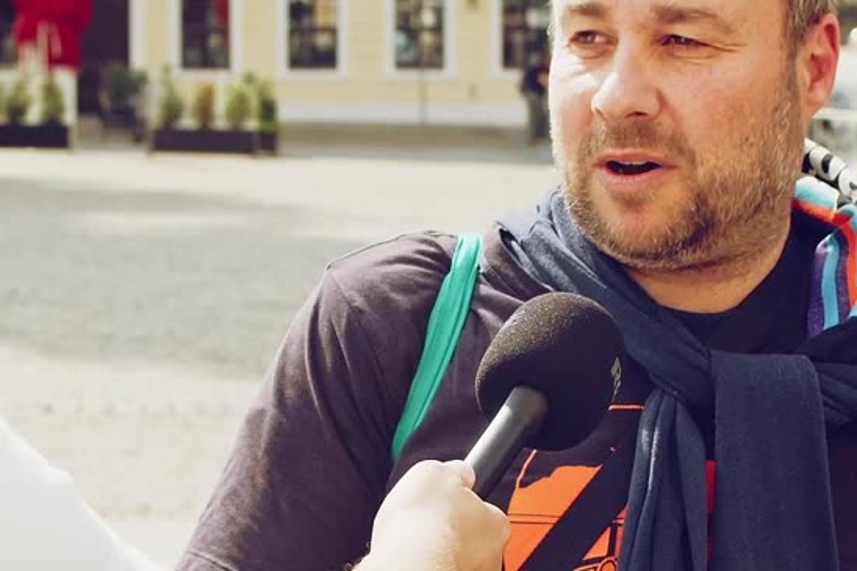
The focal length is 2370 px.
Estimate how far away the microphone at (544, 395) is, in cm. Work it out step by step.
Opposite edges: (595, 302), (481, 497)
True size across the line of sight ≈ 17.5 cm
Size in the image = sqrt((595 - 481)^2 + (497 - 302)^2) = 226 px
Depth = focal length * true size / size in the image = 2370 * 17.5 / 226 = 183.5 cm
